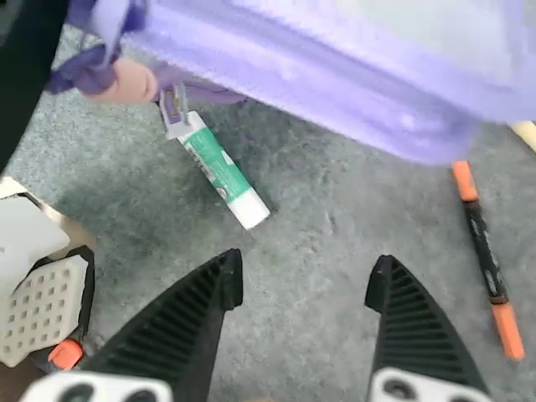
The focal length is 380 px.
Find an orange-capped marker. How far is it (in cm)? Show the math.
Location: (486, 260)
Opposite edges: (460, 161), (516, 360)
Apparent span = sqrt((516 - 460)^2 + (360 - 161)^2) = 207 px
True span ≈ 13.8 cm
Distance = focal length * true span / apparent span = 380 * 13.8 / 207 = 25.3 cm
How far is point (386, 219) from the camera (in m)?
0.251
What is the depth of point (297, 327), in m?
0.261
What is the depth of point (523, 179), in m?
0.246
